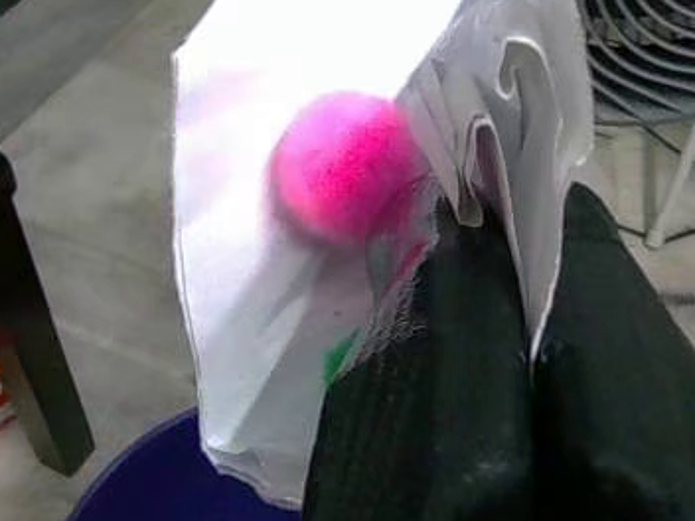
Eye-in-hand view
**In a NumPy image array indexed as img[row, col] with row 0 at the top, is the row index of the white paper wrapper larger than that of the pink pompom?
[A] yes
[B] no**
B

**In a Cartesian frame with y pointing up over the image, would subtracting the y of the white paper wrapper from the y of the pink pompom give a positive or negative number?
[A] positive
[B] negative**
B

